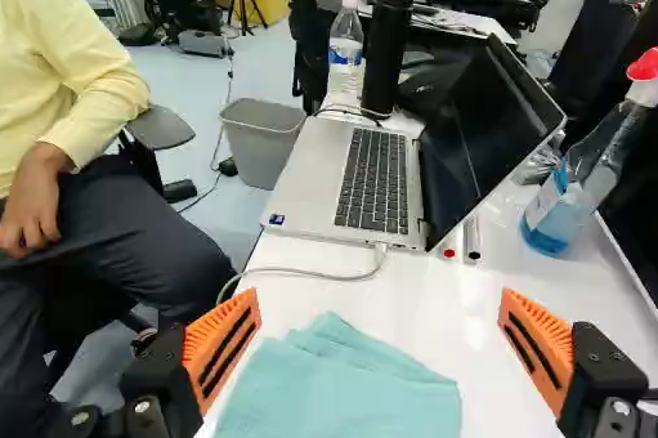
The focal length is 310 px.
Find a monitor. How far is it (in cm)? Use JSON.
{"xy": [497, 116], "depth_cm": 38.4}
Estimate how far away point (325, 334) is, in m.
0.303
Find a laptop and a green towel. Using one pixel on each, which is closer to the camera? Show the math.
Laptop: pixel (357, 183), depth ~ 49.3 cm
Green towel: pixel (338, 432), depth ~ 24.5 cm
Comparison: 24.5 < 49.3
Closer to the camera: green towel
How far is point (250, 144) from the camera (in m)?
1.388
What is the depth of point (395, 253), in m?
0.414
